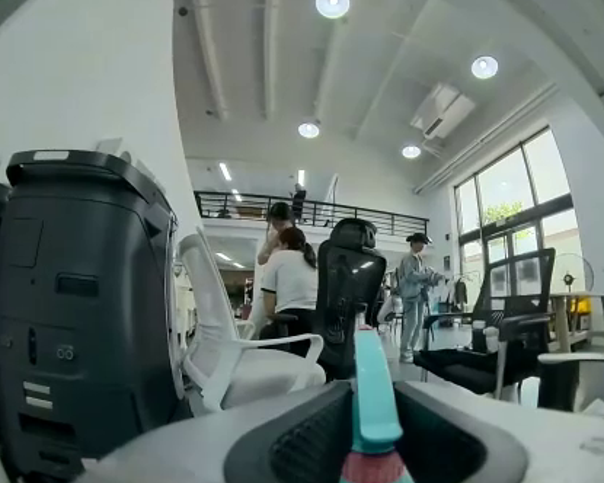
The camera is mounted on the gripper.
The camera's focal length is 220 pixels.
How far off is the point at (523, 195) from whoever took this picture?
About 2.90 m from the camera.
How far off is the point at (331, 121) from whoever took this picture?
About 5.30 m from the camera.
How far off is the point at (491, 124) from whoever took this picture?
About 3.08 m from the camera.
How far off is the point at (367, 253) from whoever took this picture?
About 1.11 m from the camera.
How far off is the point at (189, 140) from whoever took this picture?
About 5.58 m from the camera.
How far off is the point at (335, 325) from whoever took this picture?
About 1.02 m from the camera.
distance the point at (331, 121) and the point at (335, 325)
Looks like 5.53 m.
